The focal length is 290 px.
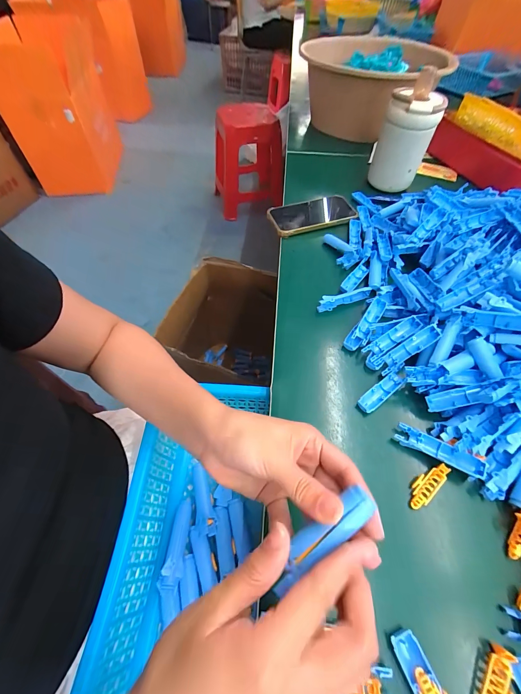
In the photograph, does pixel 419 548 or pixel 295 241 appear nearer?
pixel 419 548

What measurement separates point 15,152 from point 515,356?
2711mm

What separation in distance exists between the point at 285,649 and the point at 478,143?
82.0cm

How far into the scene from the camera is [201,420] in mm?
220

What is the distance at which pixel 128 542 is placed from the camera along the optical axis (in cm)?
26.5

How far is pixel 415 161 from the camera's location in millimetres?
559

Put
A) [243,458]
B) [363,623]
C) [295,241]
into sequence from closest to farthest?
1. [363,623]
2. [243,458]
3. [295,241]

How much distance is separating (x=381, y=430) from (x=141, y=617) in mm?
304

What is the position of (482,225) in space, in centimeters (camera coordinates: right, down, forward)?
(31.2, -17.0, 40.1)

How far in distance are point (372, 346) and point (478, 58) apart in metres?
1.78

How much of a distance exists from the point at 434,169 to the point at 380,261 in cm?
41.3

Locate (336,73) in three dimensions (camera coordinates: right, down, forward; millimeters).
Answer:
(166, -603, 629)

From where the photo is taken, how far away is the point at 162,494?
330 mm

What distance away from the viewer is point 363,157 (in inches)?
27.98

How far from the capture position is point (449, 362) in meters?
0.30

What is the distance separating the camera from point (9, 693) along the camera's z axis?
0.670ft

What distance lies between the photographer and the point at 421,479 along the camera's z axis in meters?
0.27

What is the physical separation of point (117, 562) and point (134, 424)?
0.527ft

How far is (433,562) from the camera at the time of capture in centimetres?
24.0

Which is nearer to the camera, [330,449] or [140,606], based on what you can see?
[330,449]

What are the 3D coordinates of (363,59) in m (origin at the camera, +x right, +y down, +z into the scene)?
(0.315, -0.877, 0.871)

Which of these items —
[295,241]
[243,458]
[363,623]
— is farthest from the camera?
[295,241]

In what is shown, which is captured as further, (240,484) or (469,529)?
(469,529)
